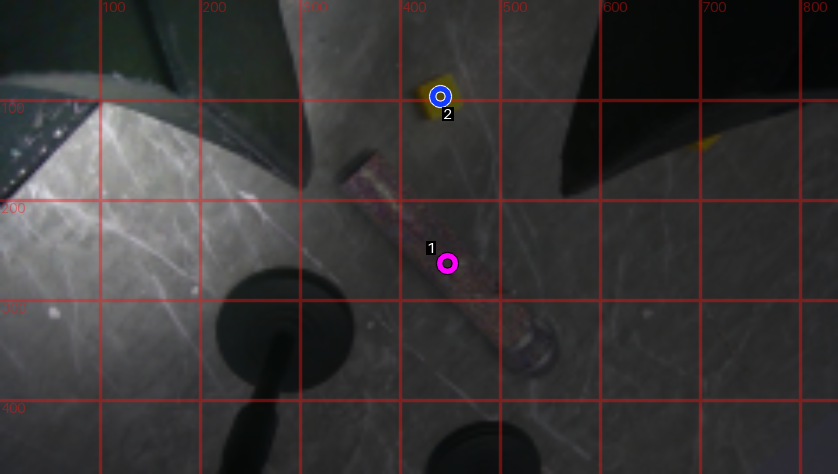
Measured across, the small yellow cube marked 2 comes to 2.9 centimetres.
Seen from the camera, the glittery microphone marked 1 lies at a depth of 31.7 centimetres.
